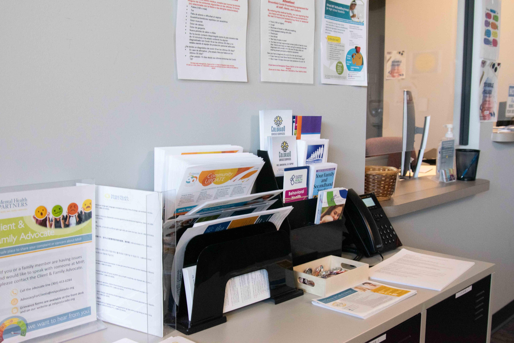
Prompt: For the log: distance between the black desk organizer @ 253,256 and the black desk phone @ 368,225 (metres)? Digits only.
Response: 0.49

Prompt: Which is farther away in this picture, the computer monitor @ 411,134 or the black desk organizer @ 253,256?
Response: computer monitor

